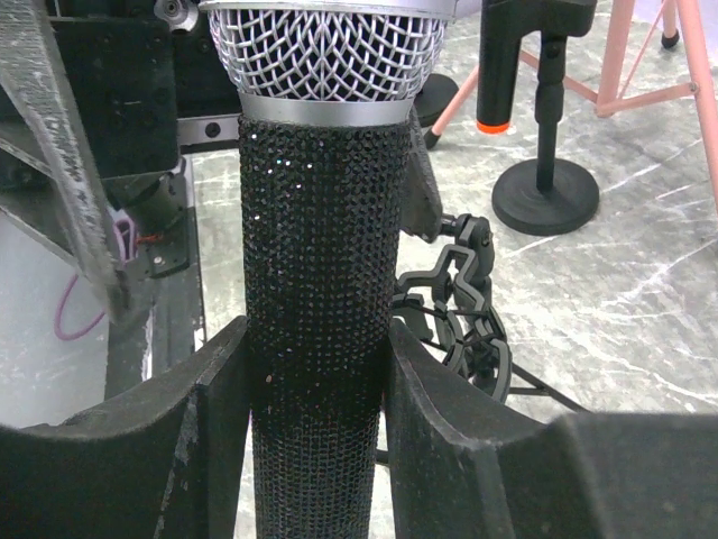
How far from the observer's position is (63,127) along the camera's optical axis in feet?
0.340

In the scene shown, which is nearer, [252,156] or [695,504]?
[695,504]

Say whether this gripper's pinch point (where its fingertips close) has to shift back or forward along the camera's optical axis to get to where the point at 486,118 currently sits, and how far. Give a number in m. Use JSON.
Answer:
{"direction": "forward", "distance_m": 0.323}

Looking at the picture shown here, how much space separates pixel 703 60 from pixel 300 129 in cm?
45.5

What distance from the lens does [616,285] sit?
0.466 metres

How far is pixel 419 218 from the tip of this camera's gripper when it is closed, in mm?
46

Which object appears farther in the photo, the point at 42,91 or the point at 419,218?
the point at 419,218

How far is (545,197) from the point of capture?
1.739 ft

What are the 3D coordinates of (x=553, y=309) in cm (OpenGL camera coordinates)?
(18.2, -3.7, -46.5)

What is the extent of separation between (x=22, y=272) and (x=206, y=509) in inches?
29.88

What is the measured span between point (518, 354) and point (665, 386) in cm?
11.4

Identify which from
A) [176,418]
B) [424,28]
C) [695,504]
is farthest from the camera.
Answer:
[424,28]

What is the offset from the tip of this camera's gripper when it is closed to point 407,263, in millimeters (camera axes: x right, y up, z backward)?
(65, 25, -389)

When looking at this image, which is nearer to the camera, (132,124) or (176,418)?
(176,418)

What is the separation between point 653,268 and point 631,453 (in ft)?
1.667

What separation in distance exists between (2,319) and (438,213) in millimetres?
700

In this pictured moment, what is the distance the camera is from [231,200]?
2.229 ft

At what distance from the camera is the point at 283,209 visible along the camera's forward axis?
0.338 feet

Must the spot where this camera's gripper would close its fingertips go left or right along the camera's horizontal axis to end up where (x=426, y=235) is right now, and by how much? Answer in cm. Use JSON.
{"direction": "right", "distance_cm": 3.3}

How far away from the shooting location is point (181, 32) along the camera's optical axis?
6.34 inches

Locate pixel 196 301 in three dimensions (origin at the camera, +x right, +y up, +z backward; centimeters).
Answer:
(-19.4, -3.8, -57.2)

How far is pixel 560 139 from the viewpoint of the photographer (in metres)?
0.604

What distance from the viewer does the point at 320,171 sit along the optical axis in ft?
0.324

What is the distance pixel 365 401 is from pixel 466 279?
0.143m

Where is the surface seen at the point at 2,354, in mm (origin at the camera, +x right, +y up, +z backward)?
(-448, -107, -588)

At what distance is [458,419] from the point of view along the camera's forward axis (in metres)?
0.073

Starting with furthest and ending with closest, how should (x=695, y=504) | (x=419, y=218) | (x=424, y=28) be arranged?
(x=419, y=218)
(x=424, y=28)
(x=695, y=504)
